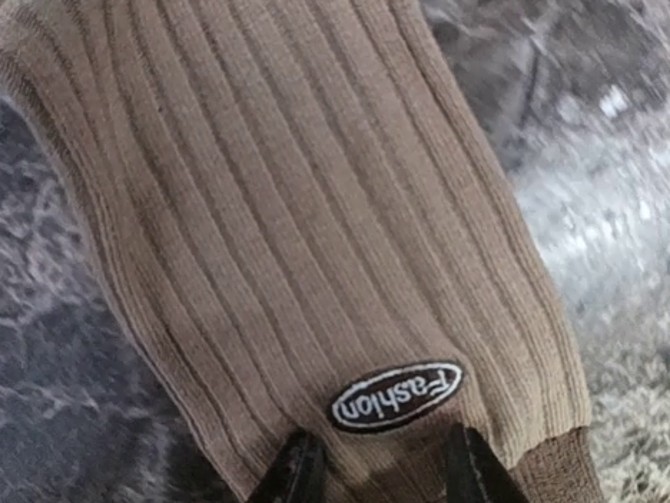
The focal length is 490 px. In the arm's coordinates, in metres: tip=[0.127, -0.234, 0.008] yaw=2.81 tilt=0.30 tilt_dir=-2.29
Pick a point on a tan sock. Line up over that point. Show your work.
Tan sock: at (201, 25)
Where the gripper would land: (386, 451)
Gap right in the image: about -0.031 m
Gap up in the image: about 0.084 m
Image right, in the arm's axes = (cos(yaw), sin(yaw)) = (cos(2.81), sin(2.81)) = (-0.946, 0.326)
Image up, in the arm's axes = (-sin(yaw), cos(yaw)) = (-0.326, -0.946)
Move = gap right * image right + gap up * image up = -0.031 * (-0.946, 0.326) + 0.084 * (-0.326, -0.946) = (0.002, -0.090) m
New position = tip + move = (0.127, -0.234) + (0.002, -0.090) = (0.129, -0.324) m
Length of the move = sqrt(0.002^2 + (-0.090)^2) = 0.090 m
Already lined up (within 0.02 m)? 0.090 >= 0.02, so no
